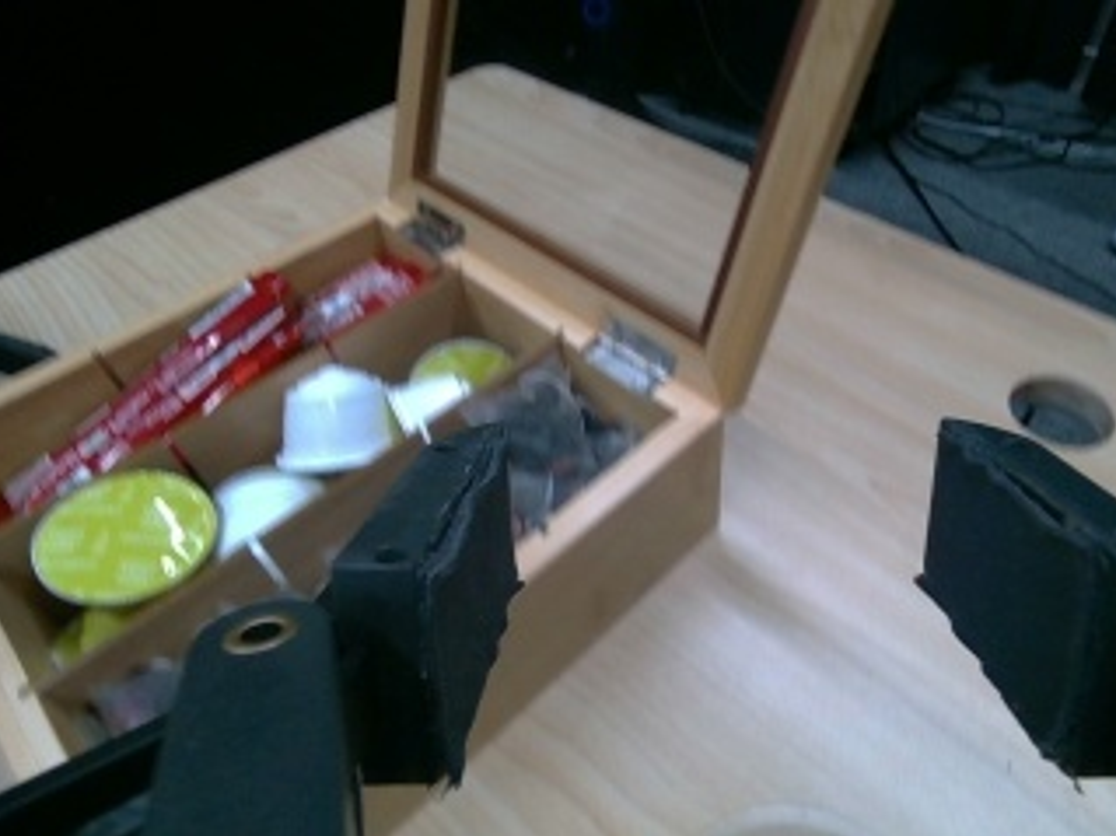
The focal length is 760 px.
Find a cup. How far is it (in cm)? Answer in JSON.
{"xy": [334, 414], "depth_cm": 29.5}
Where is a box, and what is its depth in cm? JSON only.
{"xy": [540, 292], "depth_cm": 33.2}
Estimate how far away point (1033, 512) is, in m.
0.08
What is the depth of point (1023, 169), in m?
1.72
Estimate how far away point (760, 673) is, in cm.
29.3
